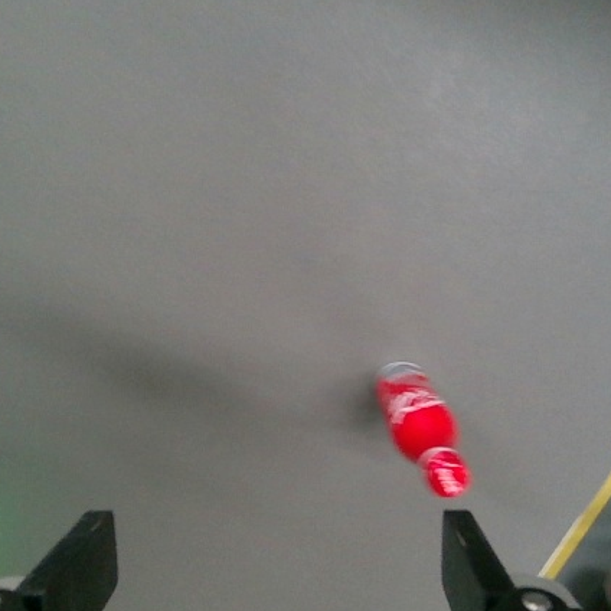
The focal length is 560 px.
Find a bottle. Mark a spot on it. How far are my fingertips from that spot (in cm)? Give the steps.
Where the fingertips would meet: pixel (272, 520), depth ≈ 15.5 cm
Bottle: pixel (421, 421), depth ≈ 41.6 cm
Ahead = object depth - fingertip depth = 41.6 - 15.5 = 26.1 cm
Right of the fingertips ≈ 9.5 cm
Down from the fingertips ≈ 1.6 cm
Total distance = √(ahead² + right² + down²) = √(26.1² + 9.5² + 1.6²) = 27.8 cm
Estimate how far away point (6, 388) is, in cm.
53.1
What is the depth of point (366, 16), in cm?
47.0
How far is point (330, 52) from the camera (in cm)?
47.6
